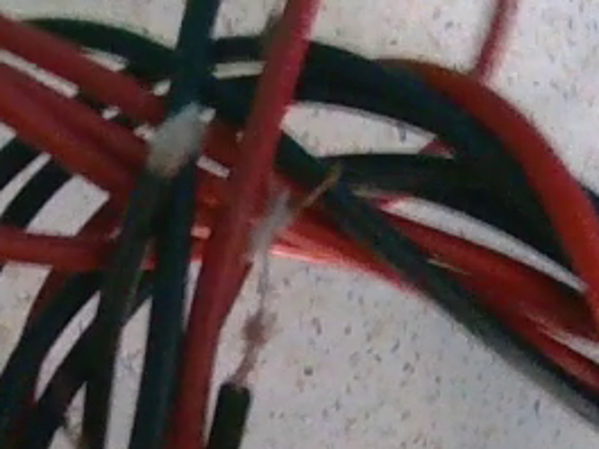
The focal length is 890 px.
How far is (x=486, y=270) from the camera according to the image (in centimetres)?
9.0

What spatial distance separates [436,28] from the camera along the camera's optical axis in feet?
0.748

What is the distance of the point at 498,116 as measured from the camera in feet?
0.293

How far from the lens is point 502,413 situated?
27.0 centimetres

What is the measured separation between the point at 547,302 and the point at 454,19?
0.154 meters

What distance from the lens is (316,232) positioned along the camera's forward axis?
89mm

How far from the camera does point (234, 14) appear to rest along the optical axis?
0.180 metres

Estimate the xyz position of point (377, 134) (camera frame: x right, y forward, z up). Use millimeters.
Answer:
(17, 215, 20)

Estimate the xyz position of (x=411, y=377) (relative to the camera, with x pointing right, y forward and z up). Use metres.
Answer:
(0.029, 0.235, -0.040)

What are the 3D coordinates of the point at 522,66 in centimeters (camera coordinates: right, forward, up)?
(5.9, 25.8, 4.1)

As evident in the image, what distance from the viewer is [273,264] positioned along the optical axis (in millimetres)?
193

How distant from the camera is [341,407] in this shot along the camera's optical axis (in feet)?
0.705

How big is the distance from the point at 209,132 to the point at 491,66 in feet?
0.567

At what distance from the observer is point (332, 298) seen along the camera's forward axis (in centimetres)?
20.9
